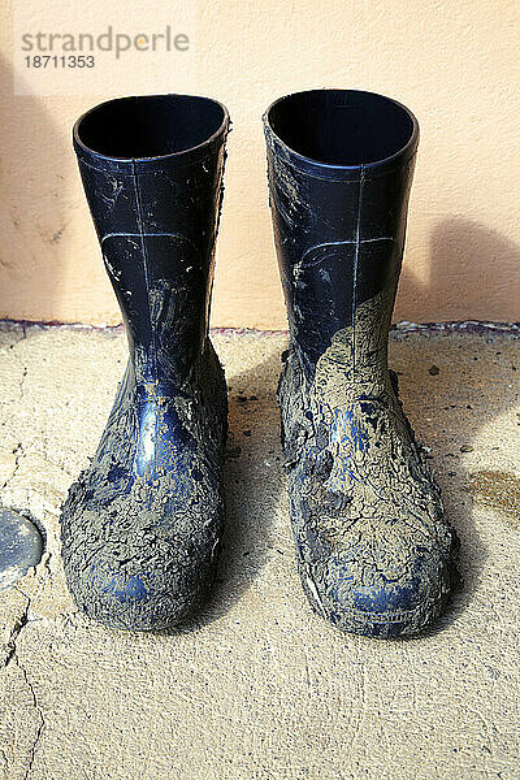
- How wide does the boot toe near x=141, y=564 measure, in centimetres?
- Approx. 9.5 cm
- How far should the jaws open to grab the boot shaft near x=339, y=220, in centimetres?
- Approx. 8.5 cm
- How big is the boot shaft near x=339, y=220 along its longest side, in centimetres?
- Approx. 17.8 cm
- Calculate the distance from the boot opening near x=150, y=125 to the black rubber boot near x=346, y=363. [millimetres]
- Approx. 216 mm
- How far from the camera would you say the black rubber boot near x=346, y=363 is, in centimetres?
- Approx. 90.6 cm
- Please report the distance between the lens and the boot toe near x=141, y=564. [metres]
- Approx. 0.855 m
